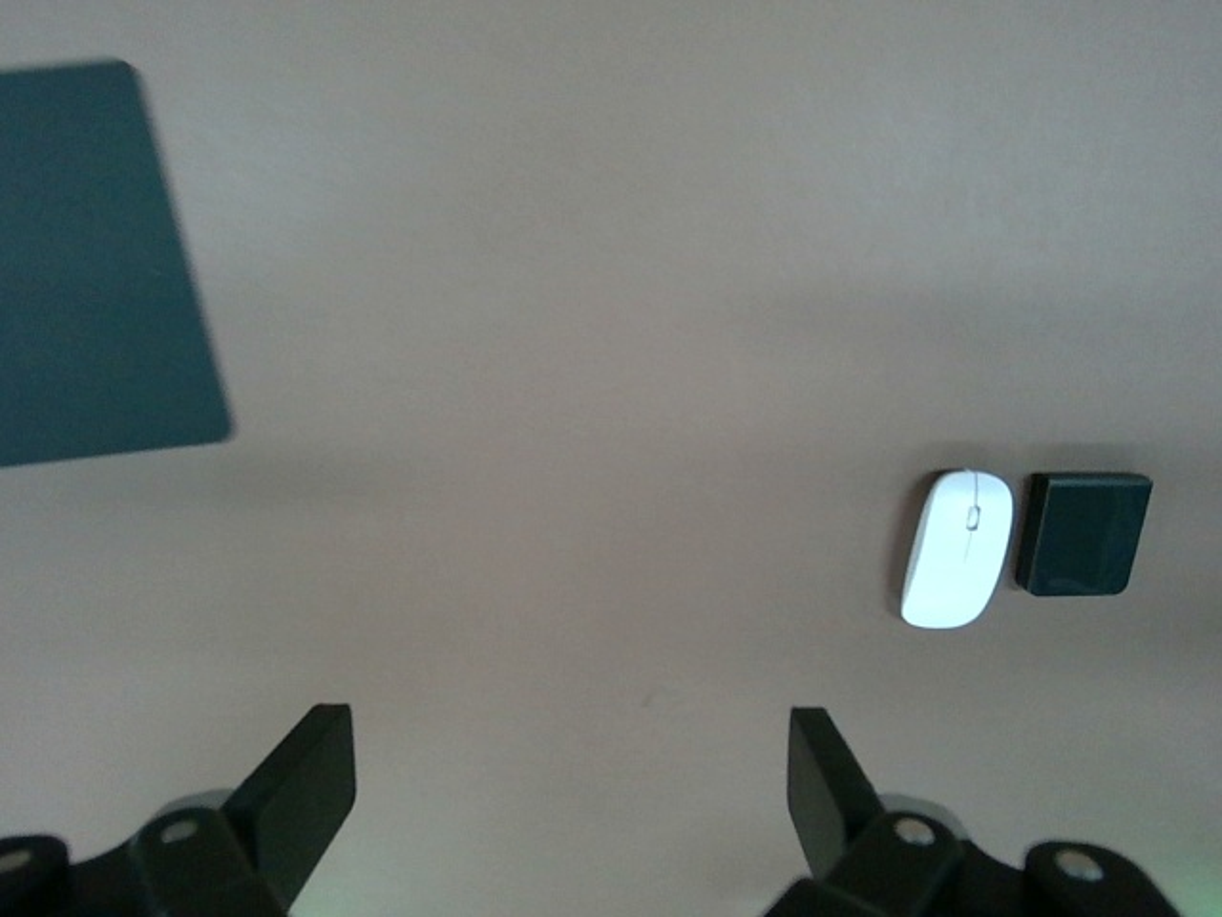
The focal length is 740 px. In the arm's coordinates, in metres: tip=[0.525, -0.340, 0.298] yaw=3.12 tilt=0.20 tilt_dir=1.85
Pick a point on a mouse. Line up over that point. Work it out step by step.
Mouse: at (965, 526)
Going straight down, the gripper lands at: (569, 431)
Error right in the picture ~ 0.248 m
Error up in the picture ~ -0.065 m
Picture right, in the arm's axes = (cos(yaw), sin(yaw)) = (cos(3.12), sin(3.12)) = (-1.000, 0.022)
Picture up, in the arm's axes = (-sin(yaw), cos(yaw)) = (-0.022, -1.000)
Move = error right * picture right + error up * picture up = 0.248 * (-1.000, 0.022) + (-0.065) * (-0.022, -1.000) = (-0.247, 0.070) m
New position = tip + move = (0.525, -0.340) + (-0.247, 0.070) = (0.278, -0.270) m
Distance to move = sqrt((-0.247)**2 + 0.070**2) = 0.257 m
Lined up to begin with (within 0.02 m)? 0.257 >= 0.02, so no
